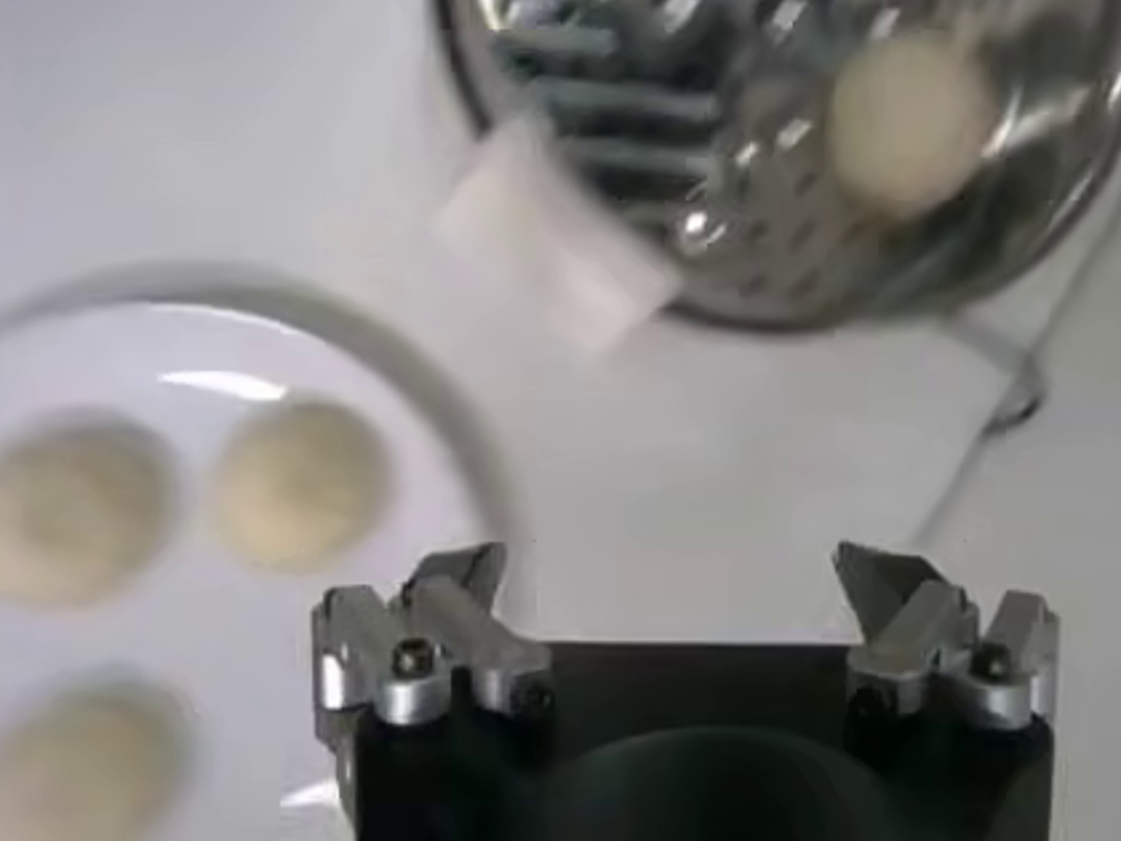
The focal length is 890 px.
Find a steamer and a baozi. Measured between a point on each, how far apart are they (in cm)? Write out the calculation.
Steamer: at (623, 102), depth ≈ 36.8 cm
Baozi: at (916, 118), depth ≈ 37.2 cm
Difference across the image ≈ 12.4 cm
Depth difference = 37.2 − 36.8 = 0.4 cm
Total distance = √(difference across the image² + depth difference²) = √(12.4² + 0.4²) = 12.4 cm
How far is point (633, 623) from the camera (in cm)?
51.4
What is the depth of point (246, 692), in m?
0.444
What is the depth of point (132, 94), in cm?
44.3
